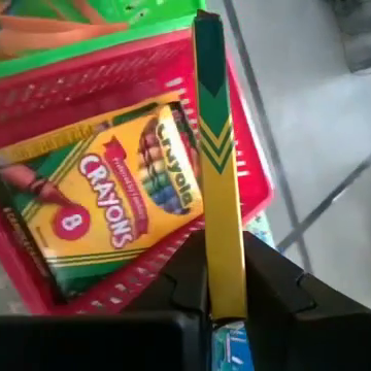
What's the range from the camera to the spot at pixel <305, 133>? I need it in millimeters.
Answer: 1757 millimeters or so.
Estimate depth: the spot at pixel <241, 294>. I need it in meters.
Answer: About 0.082 meters from the camera.
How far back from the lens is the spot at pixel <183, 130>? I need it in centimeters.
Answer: Somewhere near 20.1 centimeters.
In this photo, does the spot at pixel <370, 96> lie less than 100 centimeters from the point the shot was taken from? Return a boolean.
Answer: false
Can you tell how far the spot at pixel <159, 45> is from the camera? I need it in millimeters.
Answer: It's roughly 164 millimeters from the lens.
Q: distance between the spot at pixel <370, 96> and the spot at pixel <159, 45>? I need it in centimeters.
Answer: 251.4 centimeters or so.
